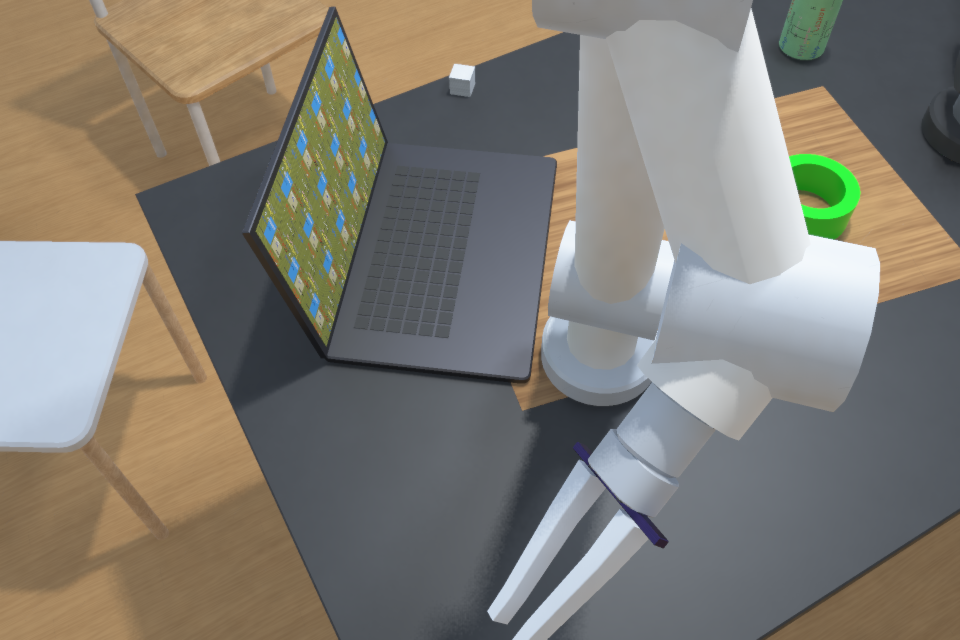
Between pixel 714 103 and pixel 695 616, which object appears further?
pixel 695 616

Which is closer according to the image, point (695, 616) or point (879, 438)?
point (695, 616)

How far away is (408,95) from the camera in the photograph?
126.5cm

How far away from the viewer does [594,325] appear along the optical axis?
2.874ft

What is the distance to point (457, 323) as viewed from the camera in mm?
1018

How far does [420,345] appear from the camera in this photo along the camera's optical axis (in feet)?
3.286

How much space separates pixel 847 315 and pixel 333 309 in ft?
2.131

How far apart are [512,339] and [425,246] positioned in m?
0.174

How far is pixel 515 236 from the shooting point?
43.02 inches

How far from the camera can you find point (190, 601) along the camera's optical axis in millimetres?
1754

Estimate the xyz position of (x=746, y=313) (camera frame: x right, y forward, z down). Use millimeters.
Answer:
(148, 487, -4)

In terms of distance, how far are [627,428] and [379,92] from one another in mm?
2242

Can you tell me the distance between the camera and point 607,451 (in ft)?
1.815

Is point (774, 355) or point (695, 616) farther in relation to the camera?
point (695, 616)

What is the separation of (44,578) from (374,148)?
1.238m

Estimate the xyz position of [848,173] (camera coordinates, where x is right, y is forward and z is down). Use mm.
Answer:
(460, 1096, -183)

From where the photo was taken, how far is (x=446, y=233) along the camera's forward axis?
109.6 centimetres
